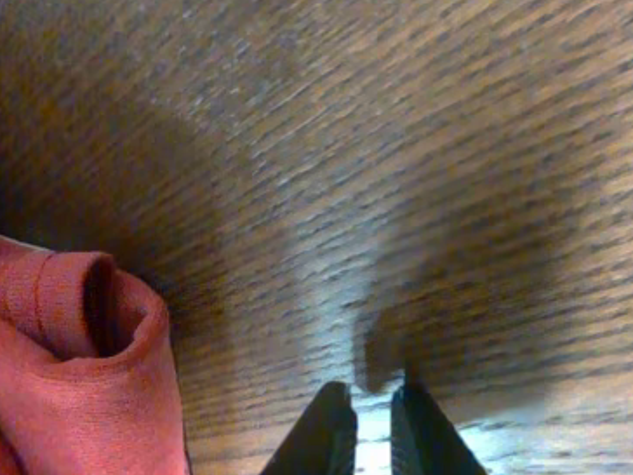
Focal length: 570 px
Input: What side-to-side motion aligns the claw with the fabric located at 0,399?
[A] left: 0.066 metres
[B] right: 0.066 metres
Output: [A] left: 0.066 metres
